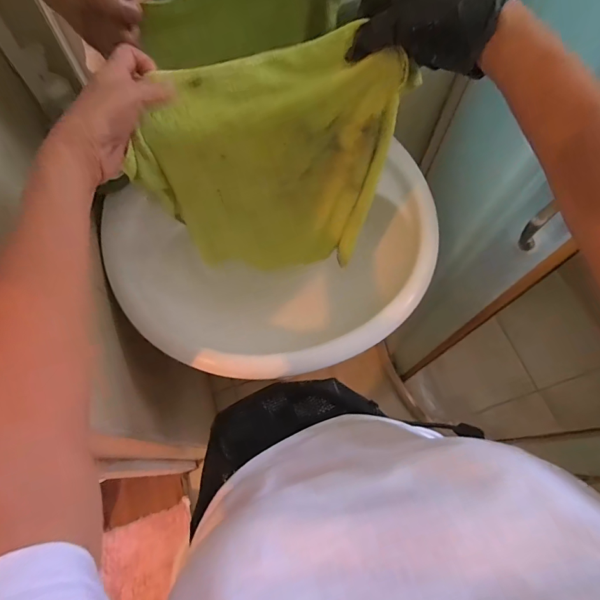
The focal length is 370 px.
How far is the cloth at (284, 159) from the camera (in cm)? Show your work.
Edge pixels: (128, 146), (390, 146)
Actual size ≈ 33.5 cm
Size in the image = 390 − 128 = 262 px
Distance from the camera = focal length × actual size / size in the image = 370 × 33.5 / 262 = 47.3 cm
